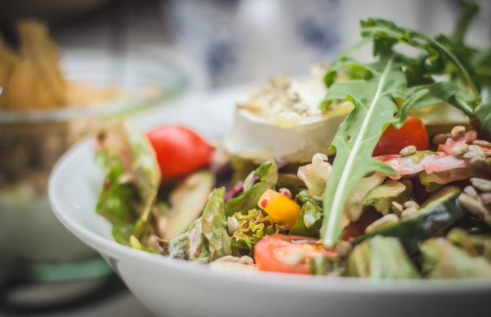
[request] Looking at this photo, what's the depth of the sunflower seed @ (x=382, y=223)? Reply in plain English.
[reply] It's about 20.4 cm away.
[request] which one closer to camera, the arugula leaf @ (x=382, y=105) or the sliced vegetable @ (x=423, y=221)? Reply in plain English.
[reply] The sliced vegetable is closer to the camera.
[request] Need depth of the frilly lettuce @ (x=127, y=177) from the camera. Reply in plain English.
[reply] Approximately 29.0 cm.
[request] Say the depth of the surface at (x=443, y=219). Reply in plain English.
[reply] 20.3 cm, roughly.
